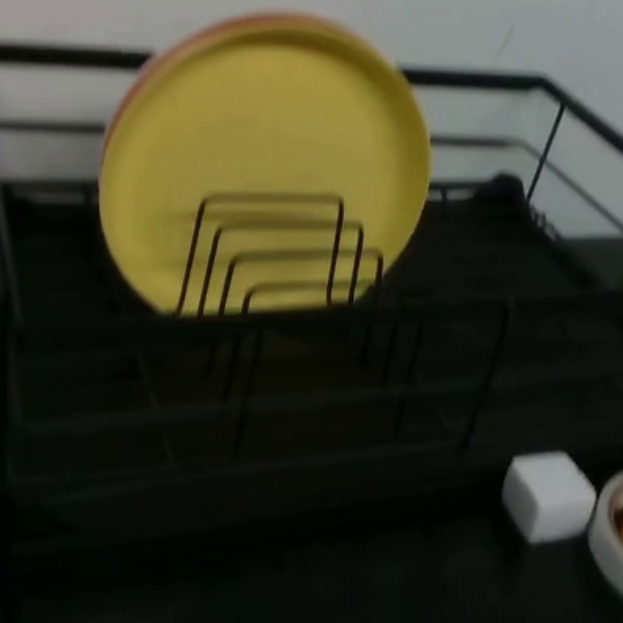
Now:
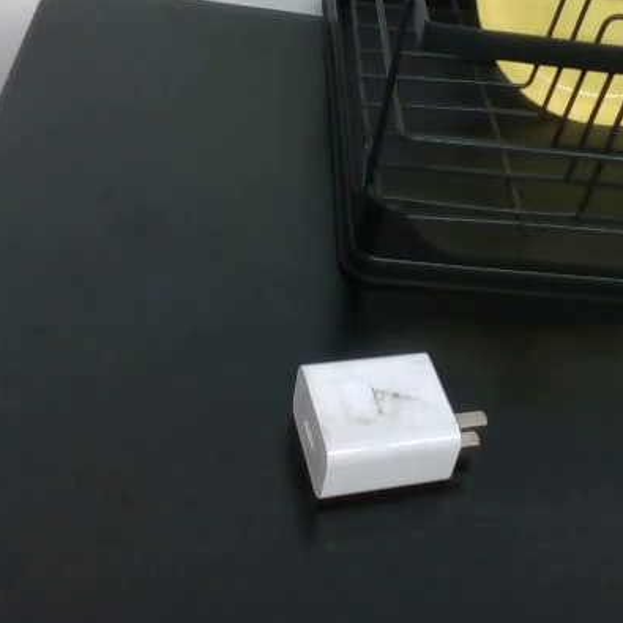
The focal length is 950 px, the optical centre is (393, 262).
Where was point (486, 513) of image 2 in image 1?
out of view
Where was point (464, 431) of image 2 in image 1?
out of view
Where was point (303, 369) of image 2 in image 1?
out of view
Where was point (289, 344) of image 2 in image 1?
out of view
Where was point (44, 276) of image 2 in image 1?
out of view
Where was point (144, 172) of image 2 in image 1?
out of view
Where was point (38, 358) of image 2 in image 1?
out of view
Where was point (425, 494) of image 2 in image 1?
out of view
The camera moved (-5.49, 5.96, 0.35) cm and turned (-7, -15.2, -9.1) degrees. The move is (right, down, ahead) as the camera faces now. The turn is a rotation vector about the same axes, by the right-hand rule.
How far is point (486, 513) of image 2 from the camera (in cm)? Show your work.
Match in image 1: out of view, so can't triangulate
Depth ≈ 37.4 cm
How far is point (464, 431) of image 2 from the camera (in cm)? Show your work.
Match in image 1: out of view, so can't triangulate
Depth ≈ 39.3 cm
